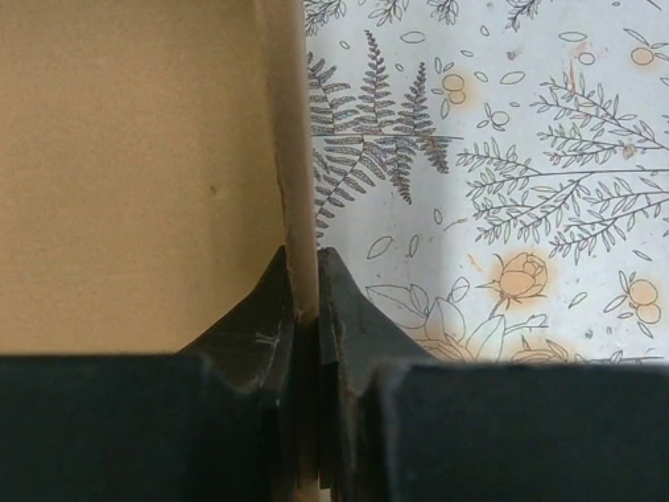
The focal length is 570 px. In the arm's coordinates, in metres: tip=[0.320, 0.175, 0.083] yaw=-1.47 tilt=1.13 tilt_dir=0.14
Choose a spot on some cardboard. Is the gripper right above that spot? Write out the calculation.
Cardboard: pixel (12, 185)
Where the gripper would land: (308, 261)
Error right in the image ~ -0.082 m
Error up in the image ~ 0.021 m
Image right, in the arm's axes = (cos(yaw), sin(yaw)) = (cos(-1.47), sin(-1.47)) = (0.101, -0.995)
Image up, in the arm's axes = (-sin(yaw), cos(yaw)) = (0.995, 0.101)
Move = error right * image right + error up * image up = -0.082 * (0.101, -0.995) + 0.021 * (0.995, 0.101) = (0.013, 0.084) m
New position = tip + move = (0.320, 0.175) + (0.013, 0.084) = (0.333, 0.259) m
Length of the move = sqrt(0.013**2 + 0.084**2) = 0.085 m
Lined up (within 0.02 m)? 0.085 >= 0.02, so no
